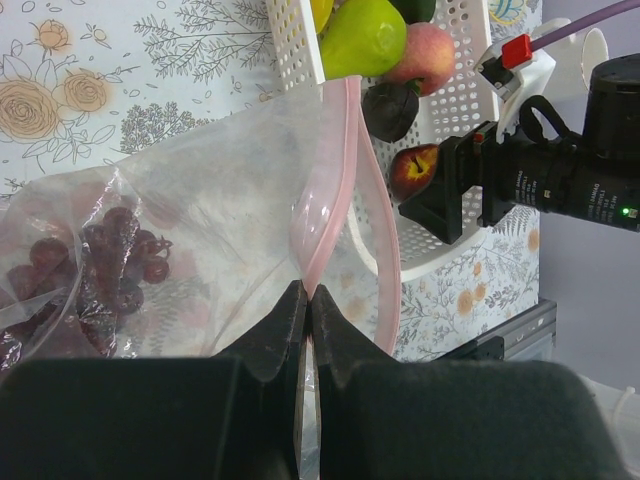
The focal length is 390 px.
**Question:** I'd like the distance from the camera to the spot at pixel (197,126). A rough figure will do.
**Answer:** About 33 centimeters

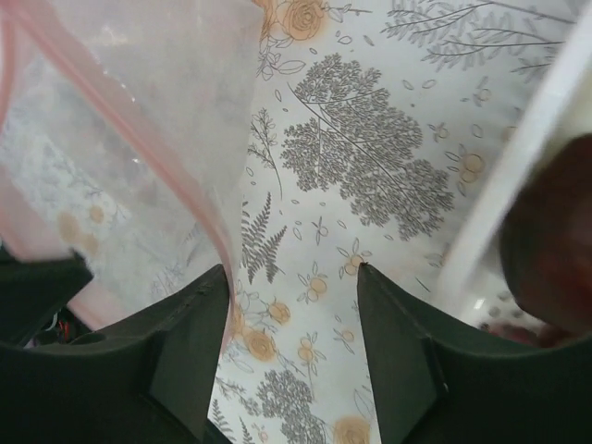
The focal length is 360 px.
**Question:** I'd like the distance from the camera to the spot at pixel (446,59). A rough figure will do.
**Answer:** About 20 centimeters

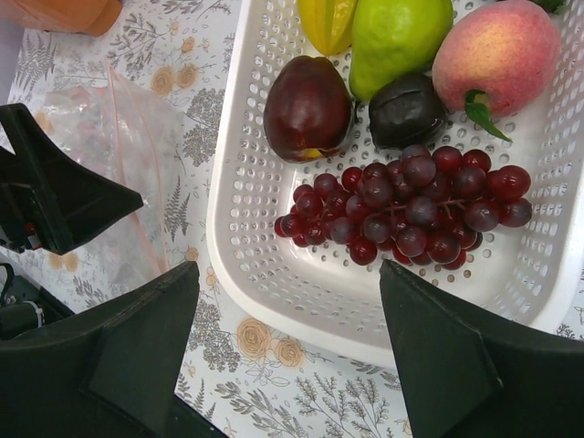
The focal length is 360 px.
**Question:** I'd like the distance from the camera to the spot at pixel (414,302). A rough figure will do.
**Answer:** About 11 centimeters

